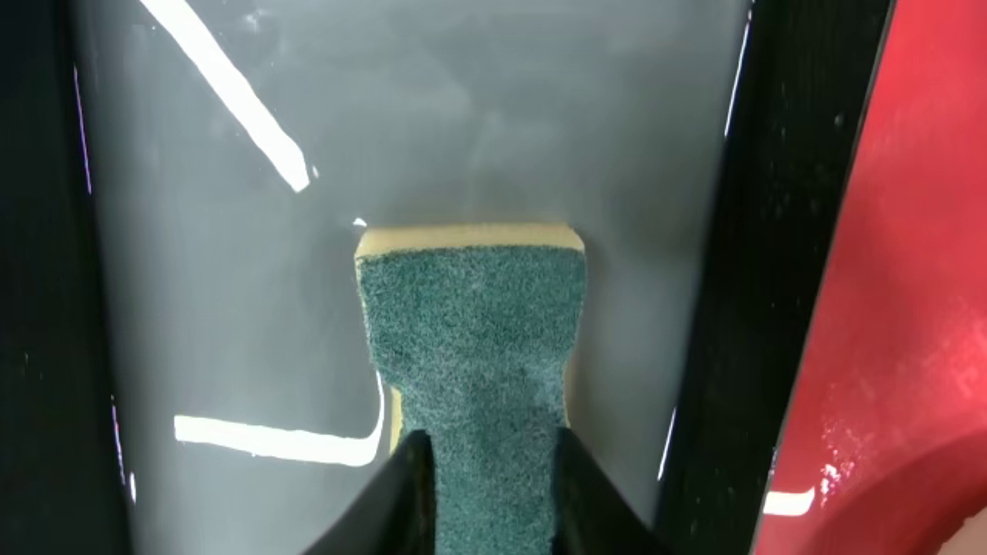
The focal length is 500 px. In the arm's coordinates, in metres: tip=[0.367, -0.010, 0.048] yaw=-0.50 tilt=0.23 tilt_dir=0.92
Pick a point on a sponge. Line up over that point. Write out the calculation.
Sponge: pixel (471, 287)
Going straight down, the gripper lands at: (486, 391)
Gap right in the image ≈ -0.004 m
Gap up in the image ≈ 0.026 m
Image right, in the arm's axes = (cos(yaw), sin(yaw)) = (cos(-0.50), sin(-0.50)) = (0.878, -0.479)
Image up, in the arm's axes = (-sin(yaw), cos(yaw)) = (0.479, 0.878)
Move = gap right * image right + gap up * image up = -0.004 * (0.878, -0.479) + 0.026 * (0.479, 0.878) = (0.009, 0.025) m
Goal = tip + move = (0.367, -0.010) + (0.009, 0.025) = (0.376, 0.015) m
Distance to move = sqrt(0.009^2 + 0.025^2) = 0.027 m
Already lined up (within 0.02 m)? 0.027 >= 0.02, so no
